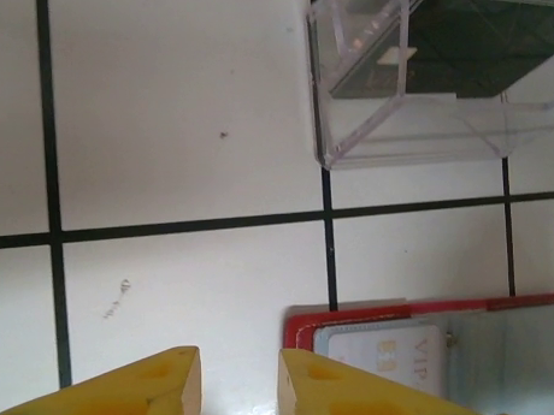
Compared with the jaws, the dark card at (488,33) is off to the right.
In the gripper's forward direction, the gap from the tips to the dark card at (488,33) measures 101 mm.
